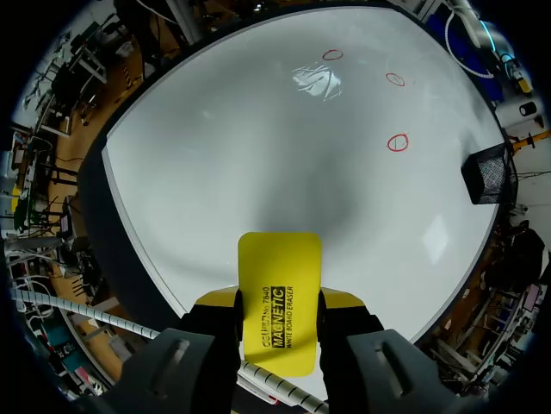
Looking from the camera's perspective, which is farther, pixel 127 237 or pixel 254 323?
pixel 127 237

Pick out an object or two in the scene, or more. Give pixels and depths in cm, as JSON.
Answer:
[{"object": "flat yellow eraser", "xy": [278, 258], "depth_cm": 9.7}]

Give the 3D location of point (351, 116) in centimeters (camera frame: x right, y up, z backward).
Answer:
(8.5, 11.3, -18.3)

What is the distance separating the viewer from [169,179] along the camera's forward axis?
0.185 m

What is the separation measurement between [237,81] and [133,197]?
205 mm

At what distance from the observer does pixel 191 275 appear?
181mm

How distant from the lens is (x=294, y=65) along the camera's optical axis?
0.187 metres

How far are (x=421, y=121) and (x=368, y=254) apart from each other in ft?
0.689

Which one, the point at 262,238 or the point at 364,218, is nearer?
the point at 262,238

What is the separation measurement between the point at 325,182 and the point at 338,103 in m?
0.104

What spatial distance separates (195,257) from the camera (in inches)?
7.14

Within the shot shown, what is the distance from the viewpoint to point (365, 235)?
17.8 centimetres

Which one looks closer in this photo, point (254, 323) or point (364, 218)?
point (254, 323)

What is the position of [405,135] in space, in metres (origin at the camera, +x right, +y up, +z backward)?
(0.165, 0.098, -0.181)

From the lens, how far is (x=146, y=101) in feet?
0.627

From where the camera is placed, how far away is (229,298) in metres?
0.085

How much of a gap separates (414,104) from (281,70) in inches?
8.00

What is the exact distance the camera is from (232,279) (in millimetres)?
180
